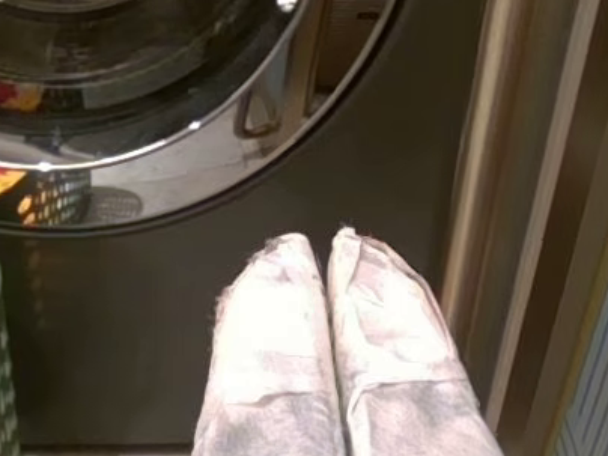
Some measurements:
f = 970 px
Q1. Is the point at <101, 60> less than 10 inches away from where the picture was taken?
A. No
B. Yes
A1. A.

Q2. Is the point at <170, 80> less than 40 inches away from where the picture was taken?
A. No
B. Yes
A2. B.

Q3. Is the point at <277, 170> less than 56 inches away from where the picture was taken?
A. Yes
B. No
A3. A.

